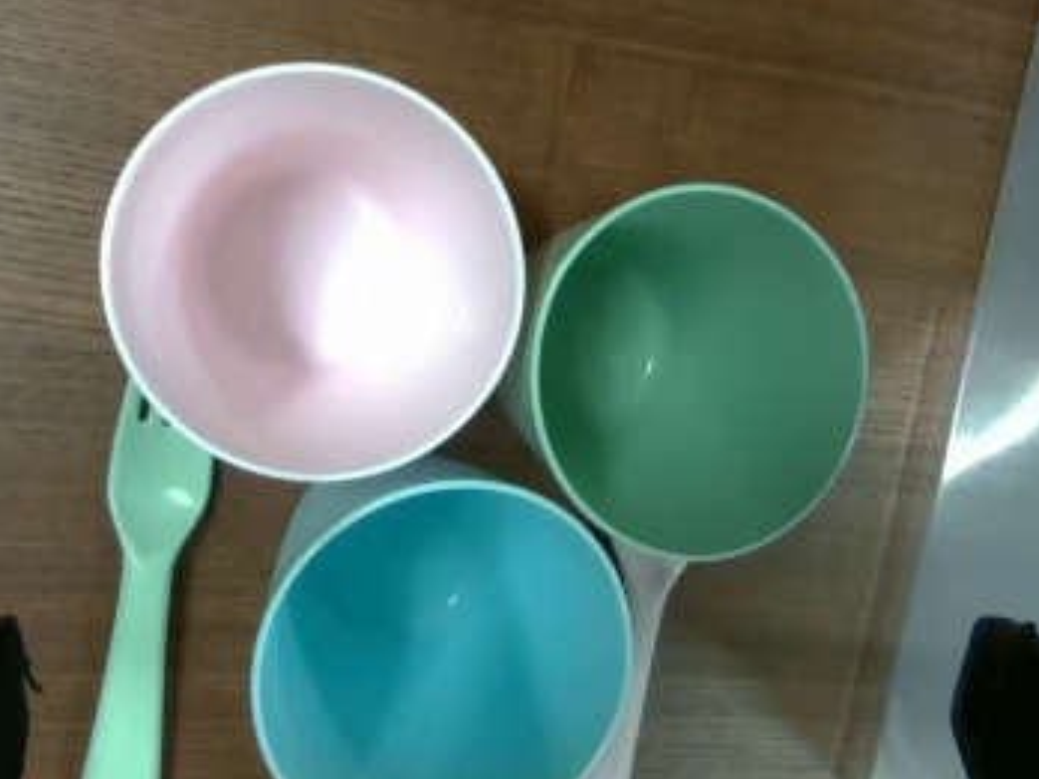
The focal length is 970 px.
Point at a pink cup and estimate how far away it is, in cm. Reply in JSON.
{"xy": [311, 243], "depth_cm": 25.4}
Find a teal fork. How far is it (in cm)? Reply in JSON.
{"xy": [159, 464], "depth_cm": 24.7}
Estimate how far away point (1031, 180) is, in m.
0.31
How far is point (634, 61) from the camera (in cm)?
27.6
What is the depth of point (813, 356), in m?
0.22
